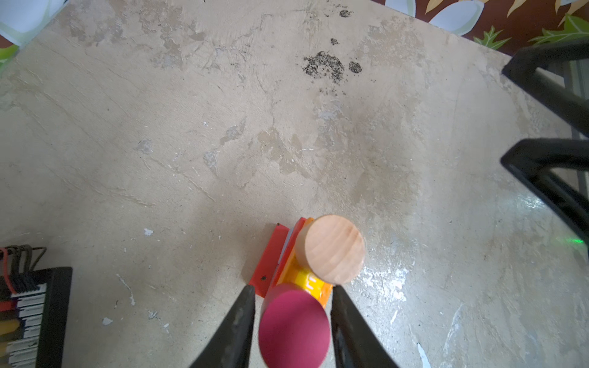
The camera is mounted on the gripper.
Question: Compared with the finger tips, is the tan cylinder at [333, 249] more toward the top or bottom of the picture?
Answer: top

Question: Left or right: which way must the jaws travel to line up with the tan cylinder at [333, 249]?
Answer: right

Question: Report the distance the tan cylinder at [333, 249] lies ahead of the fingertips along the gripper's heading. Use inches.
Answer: around 0.4 in

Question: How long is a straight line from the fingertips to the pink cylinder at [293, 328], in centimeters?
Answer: around 1.3 cm

